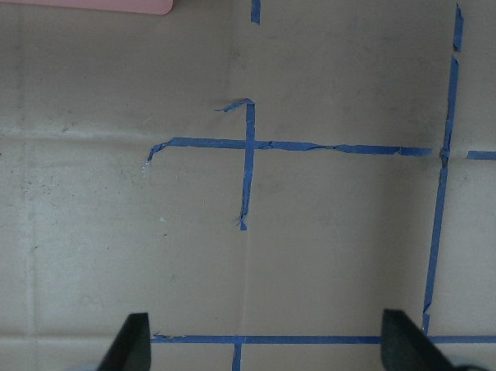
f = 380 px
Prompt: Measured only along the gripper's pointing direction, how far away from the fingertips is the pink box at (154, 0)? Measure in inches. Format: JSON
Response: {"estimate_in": 8.5}

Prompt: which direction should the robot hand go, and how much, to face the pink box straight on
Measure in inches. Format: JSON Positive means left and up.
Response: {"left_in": 3.4, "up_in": 8.0}

